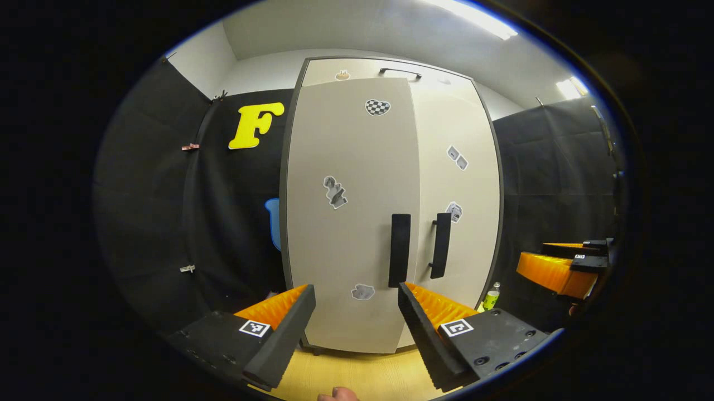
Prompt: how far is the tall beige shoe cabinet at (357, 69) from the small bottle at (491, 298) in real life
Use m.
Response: 1.098 metres.

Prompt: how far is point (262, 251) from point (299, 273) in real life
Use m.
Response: 0.604 metres.

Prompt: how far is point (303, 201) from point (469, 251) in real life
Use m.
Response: 0.383 metres.

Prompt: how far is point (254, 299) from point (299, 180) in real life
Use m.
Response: 0.967 metres.

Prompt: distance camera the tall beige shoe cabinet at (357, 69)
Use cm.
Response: 34.4 centimetres.

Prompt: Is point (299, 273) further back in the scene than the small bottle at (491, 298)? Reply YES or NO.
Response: NO.

